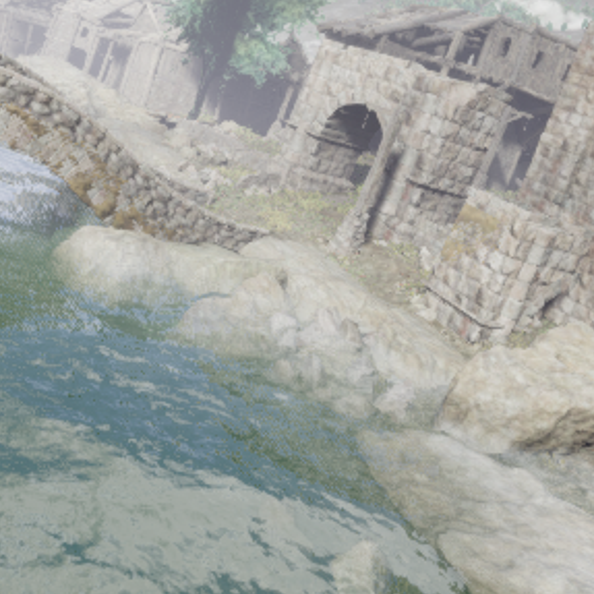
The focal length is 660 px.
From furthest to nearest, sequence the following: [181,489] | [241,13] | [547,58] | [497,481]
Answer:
[241,13]
[547,58]
[497,481]
[181,489]

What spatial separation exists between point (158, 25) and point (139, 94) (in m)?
5.48

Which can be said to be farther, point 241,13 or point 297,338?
point 241,13

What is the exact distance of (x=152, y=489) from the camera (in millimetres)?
11187

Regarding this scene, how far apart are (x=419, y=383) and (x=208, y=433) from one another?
5746mm

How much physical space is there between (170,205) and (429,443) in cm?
974

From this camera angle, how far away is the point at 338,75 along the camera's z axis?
2590 centimetres

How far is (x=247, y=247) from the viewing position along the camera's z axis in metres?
20.7

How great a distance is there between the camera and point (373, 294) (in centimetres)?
2055

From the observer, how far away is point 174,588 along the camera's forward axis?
9607mm

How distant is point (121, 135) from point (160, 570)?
81.2 ft

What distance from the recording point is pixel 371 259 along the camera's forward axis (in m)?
22.0

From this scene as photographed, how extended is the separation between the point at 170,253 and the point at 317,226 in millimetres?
6947

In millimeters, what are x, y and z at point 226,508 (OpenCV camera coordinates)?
(-1206, 3252, 11341)

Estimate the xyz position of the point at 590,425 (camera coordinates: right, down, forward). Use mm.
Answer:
(5573, 2291, 14493)

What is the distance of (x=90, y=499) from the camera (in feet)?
34.5

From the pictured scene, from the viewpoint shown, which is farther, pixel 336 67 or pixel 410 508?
pixel 336 67

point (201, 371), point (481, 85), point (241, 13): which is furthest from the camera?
point (241, 13)

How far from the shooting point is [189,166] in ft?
91.3

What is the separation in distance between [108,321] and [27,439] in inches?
191

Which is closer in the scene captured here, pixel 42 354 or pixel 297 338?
pixel 42 354

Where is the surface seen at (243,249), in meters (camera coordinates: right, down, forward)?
(-1.73, -1.56, 20.60)

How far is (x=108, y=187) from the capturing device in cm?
1762
